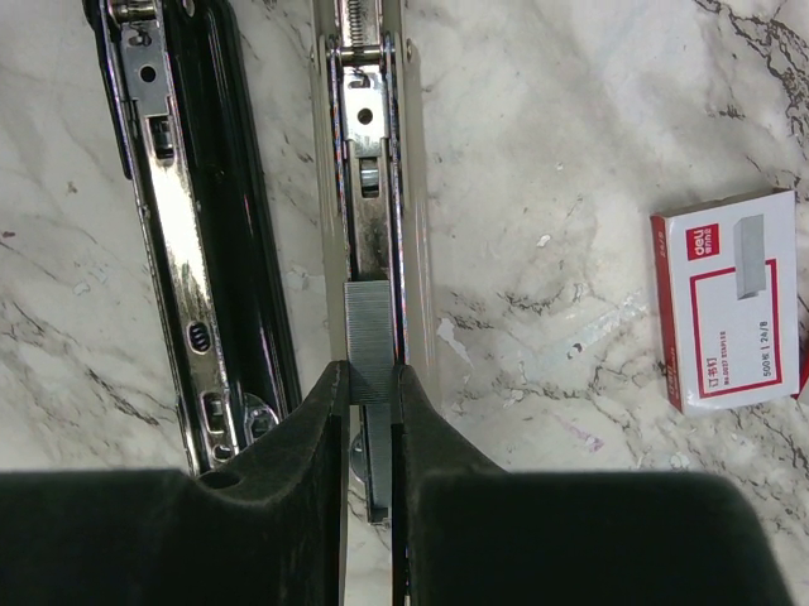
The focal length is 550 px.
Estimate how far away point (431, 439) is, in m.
0.091
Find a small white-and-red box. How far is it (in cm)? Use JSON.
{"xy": [722, 240], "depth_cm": 16.7}
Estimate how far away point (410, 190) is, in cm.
16.6
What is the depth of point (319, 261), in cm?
18.0
